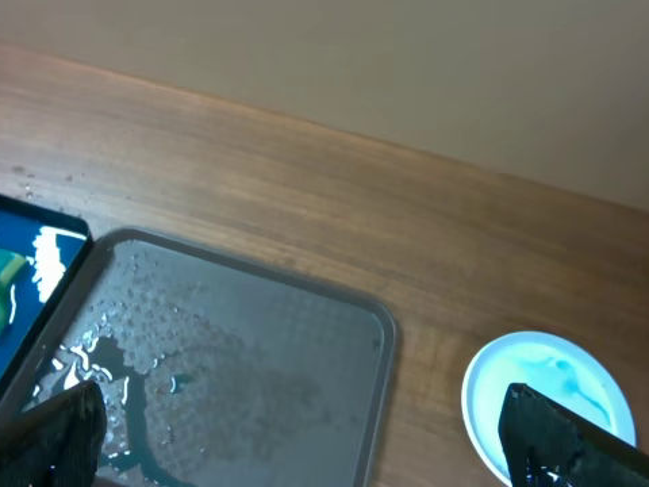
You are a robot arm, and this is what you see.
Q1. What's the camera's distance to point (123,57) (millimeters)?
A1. approximately 703 mm

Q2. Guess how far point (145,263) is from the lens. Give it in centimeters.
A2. approximately 57 cm

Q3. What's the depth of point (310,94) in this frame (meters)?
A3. approximately 0.67 m

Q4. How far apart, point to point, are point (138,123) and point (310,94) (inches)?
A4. approximately 11 in

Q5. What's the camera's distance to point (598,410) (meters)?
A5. approximately 0.53 m

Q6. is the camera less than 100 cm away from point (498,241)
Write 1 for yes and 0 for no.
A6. 1

